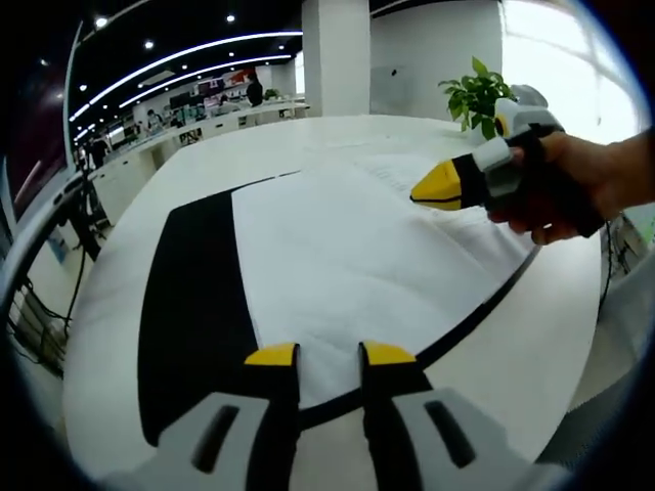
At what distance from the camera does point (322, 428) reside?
0.09m

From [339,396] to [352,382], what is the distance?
11 millimetres

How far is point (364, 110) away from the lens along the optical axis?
2.62 metres

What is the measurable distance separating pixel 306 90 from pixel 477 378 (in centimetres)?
335.5

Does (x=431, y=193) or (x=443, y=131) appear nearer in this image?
(x=431, y=193)

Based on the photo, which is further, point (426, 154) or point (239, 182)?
point (426, 154)

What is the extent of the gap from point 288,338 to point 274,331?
1.1 cm

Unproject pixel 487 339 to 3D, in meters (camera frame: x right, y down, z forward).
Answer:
(0.115, 0.069, 0.115)

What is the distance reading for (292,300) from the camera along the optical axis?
0.15 meters

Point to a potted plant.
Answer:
(477, 94)

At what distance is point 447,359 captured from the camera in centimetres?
11.0

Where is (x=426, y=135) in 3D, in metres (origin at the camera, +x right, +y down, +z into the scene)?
(0.333, -0.379, 0.620)

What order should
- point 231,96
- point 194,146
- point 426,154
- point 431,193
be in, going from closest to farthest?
point 431,193 < point 426,154 < point 194,146 < point 231,96

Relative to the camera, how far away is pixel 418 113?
2439 millimetres

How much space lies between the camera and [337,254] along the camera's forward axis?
0.599 ft

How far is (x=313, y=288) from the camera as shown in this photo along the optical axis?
15.6 centimetres

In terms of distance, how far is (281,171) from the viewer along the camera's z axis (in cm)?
34.6

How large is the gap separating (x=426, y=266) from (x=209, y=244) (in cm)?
21.2
